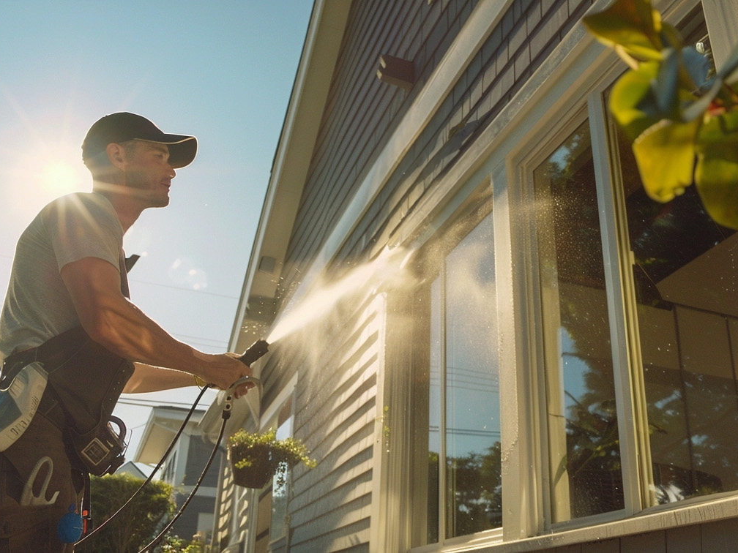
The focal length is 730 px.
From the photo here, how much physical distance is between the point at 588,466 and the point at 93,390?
1.61m

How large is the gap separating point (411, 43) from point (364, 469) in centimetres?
304

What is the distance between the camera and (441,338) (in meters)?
3.84

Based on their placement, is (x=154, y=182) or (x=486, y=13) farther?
(x=486, y=13)

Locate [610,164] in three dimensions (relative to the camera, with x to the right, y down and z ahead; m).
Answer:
(0.82, -0.38, 2.42)

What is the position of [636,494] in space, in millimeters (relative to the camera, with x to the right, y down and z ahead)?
(760, 621, 2030)

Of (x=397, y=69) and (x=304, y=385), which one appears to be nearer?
(x=397, y=69)

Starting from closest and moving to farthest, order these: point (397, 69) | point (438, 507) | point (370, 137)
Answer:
point (438, 507) < point (397, 69) < point (370, 137)

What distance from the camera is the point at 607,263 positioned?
229 centimetres

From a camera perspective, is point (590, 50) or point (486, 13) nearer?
point (590, 50)

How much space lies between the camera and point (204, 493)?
25.6 meters

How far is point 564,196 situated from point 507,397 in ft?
2.66

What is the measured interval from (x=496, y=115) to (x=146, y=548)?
2360mm

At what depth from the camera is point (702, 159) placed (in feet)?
1.64

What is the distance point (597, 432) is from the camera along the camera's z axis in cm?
233

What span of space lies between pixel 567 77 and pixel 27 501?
2271 millimetres

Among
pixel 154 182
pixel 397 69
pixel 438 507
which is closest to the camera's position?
pixel 154 182

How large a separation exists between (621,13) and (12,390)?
211cm

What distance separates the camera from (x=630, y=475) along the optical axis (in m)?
2.06

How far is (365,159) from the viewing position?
20.2 feet

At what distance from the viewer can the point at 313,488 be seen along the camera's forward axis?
6020mm

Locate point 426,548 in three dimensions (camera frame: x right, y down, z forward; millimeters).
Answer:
(280, 1317, 3530)

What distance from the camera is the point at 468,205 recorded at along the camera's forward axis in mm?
3594
